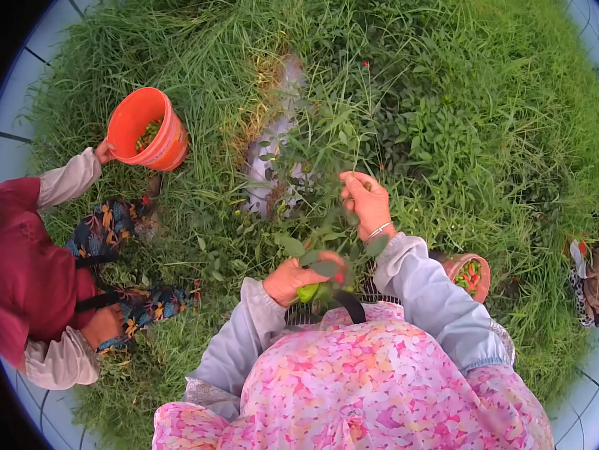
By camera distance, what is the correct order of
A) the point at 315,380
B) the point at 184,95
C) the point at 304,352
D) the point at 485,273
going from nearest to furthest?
the point at 315,380 < the point at 304,352 < the point at 485,273 < the point at 184,95

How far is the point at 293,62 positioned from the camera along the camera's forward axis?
3.439ft

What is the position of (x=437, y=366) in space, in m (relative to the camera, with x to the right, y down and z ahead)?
(0.136, 0.147, 0.170)

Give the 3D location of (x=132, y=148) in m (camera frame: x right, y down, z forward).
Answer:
(-0.804, -0.355, 0.832)

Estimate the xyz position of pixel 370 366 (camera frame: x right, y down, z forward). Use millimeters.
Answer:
(68, 145, 193)

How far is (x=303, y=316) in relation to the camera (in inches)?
22.20

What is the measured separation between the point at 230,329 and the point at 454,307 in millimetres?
328

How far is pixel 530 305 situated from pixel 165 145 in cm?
205.5

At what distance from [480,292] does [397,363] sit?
104.3 cm

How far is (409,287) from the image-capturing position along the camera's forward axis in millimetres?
287

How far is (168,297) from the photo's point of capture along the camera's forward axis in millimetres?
870

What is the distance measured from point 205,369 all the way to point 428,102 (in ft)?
3.22

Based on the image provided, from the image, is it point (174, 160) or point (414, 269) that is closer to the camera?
point (414, 269)

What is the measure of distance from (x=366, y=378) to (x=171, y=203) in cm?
122.8

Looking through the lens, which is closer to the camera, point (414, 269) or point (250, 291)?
point (414, 269)

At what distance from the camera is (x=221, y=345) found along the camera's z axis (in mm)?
303

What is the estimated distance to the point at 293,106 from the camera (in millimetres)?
1041

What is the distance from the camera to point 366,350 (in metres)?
0.22

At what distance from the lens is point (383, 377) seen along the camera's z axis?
0.577ft

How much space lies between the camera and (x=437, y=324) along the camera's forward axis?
0.843ft

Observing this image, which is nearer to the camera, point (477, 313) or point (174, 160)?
point (477, 313)

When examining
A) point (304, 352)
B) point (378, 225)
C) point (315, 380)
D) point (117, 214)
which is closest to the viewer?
point (315, 380)

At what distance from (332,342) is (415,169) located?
0.92 m
